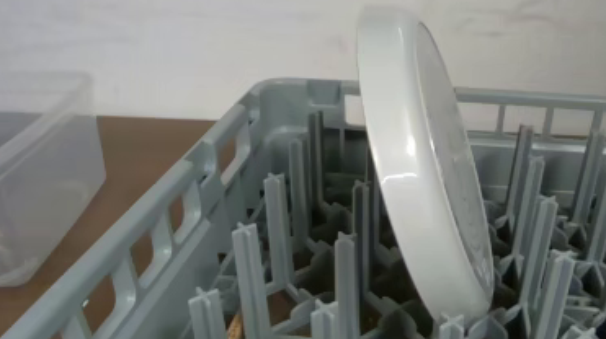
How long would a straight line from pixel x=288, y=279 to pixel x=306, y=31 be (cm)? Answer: 33.7
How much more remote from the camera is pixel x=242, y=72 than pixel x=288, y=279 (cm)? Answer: 28.2
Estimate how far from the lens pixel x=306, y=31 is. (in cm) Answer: 60.7
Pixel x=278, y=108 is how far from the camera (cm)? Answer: 47.7
